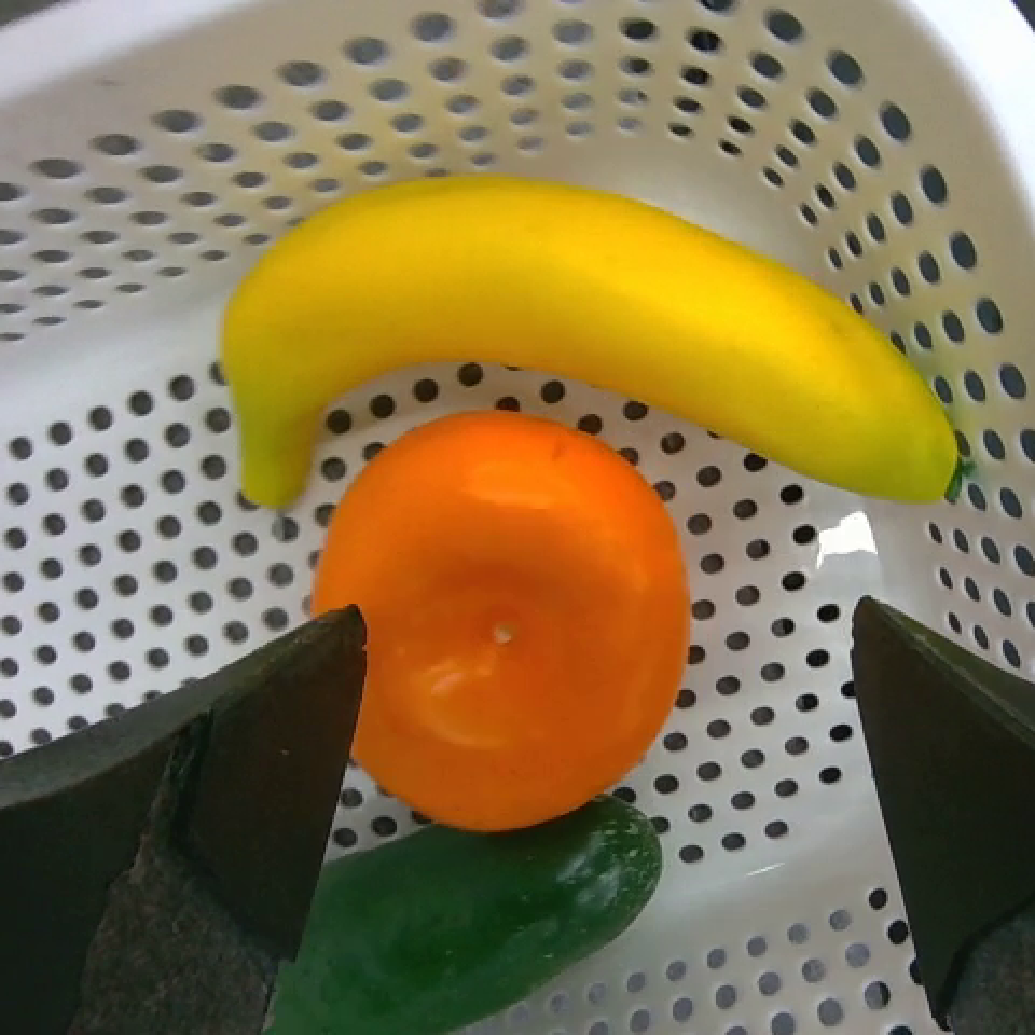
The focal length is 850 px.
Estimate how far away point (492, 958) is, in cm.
19.0
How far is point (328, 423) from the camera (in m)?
0.212
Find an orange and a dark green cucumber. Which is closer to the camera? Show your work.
Orange: at (509, 561), depth ≈ 16.0 cm
Dark green cucumber: at (434, 928), depth ≈ 19.1 cm
Depths: 16.0 < 19.1
Answer: orange
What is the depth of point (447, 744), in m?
0.164
